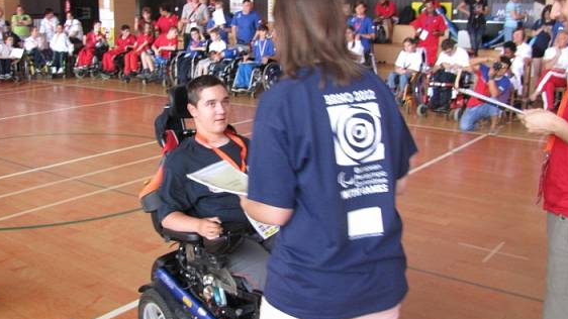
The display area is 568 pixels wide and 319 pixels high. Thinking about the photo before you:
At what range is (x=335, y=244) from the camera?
1.47 m

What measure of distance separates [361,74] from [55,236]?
3404 millimetres

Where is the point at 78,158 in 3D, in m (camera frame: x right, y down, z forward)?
(-2.16, -0.01, 6.57)

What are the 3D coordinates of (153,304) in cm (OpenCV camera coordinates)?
(-57, 64, 276)

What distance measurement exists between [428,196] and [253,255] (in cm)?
319

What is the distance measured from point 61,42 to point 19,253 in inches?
425

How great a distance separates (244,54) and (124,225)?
7766mm

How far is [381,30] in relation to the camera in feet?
45.4

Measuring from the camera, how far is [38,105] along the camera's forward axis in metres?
10.1

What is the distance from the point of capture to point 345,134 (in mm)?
1470

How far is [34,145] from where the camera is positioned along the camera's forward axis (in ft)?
23.6

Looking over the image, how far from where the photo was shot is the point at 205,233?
2283 millimetres

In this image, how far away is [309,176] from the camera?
4.80ft

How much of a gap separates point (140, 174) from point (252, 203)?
15.3 ft

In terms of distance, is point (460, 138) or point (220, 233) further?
point (460, 138)

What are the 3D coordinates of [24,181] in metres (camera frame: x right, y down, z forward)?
(-2.38, 0.20, 5.71)

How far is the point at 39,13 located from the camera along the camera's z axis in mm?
19376

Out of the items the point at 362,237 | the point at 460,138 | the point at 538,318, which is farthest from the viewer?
the point at 460,138

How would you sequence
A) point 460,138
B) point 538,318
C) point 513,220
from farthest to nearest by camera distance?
point 460,138 > point 513,220 > point 538,318

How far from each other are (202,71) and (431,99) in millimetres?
4449

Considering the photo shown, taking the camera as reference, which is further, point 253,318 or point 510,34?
point 510,34

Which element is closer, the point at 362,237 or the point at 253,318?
the point at 362,237

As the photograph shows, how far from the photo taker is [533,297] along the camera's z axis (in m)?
3.54
